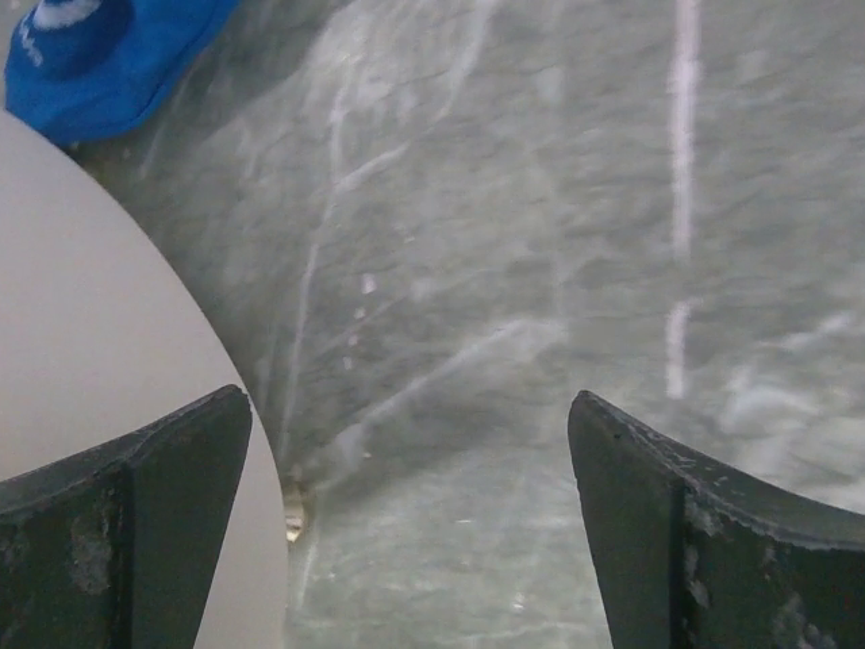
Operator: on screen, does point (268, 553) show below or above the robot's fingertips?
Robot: below
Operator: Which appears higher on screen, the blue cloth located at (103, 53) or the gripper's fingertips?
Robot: the blue cloth located at (103, 53)
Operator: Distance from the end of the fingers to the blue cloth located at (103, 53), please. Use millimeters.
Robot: 162
